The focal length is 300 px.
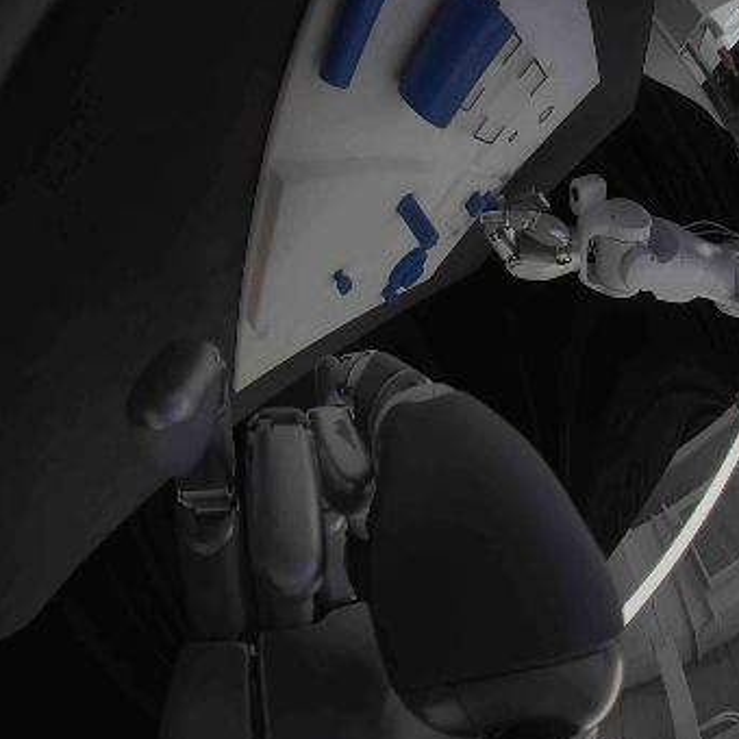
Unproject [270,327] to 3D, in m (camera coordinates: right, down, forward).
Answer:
(-0.088, -0.031, 0.256)

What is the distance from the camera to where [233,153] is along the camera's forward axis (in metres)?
0.122

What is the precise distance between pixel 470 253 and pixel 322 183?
55.5cm

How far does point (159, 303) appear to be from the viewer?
0.487 ft

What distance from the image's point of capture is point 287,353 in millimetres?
333

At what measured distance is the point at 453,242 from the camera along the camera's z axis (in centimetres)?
44.9

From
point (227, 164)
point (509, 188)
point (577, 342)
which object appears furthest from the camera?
point (577, 342)

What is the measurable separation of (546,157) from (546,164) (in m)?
0.037

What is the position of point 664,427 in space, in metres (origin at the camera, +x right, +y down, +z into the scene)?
(1.192, 0.142, 0.800)

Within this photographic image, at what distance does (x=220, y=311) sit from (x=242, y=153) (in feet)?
0.336

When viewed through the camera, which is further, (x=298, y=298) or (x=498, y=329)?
(x=498, y=329)

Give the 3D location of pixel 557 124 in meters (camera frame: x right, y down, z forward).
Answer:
(0.224, -0.260, 0.282)

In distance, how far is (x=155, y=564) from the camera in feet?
2.411

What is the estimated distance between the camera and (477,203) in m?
0.319

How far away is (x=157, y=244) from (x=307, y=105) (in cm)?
8.8

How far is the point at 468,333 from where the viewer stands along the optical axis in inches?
35.42

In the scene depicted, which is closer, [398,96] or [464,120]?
[398,96]

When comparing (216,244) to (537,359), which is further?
(537,359)

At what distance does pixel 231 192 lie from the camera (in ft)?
0.454

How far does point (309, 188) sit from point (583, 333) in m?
0.964

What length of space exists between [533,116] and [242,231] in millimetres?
279

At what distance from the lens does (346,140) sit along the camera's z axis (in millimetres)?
153

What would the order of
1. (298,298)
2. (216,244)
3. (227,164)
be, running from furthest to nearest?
(298,298), (216,244), (227,164)
